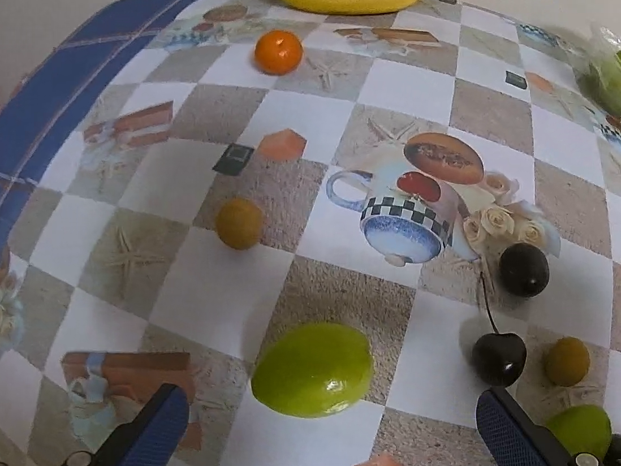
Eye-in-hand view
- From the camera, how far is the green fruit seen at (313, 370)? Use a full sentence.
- The z-distance from the camera to the green fruit seen at (313, 370) is 5.1 inches.
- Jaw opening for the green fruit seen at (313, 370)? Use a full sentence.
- The green fruit seen at (313, 370) is approximately 1.9 inches in width.
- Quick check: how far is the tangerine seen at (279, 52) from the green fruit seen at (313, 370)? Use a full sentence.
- The green fruit seen at (313, 370) lies at a distance from the tangerine seen at (279, 52) of about 8.6 inches.
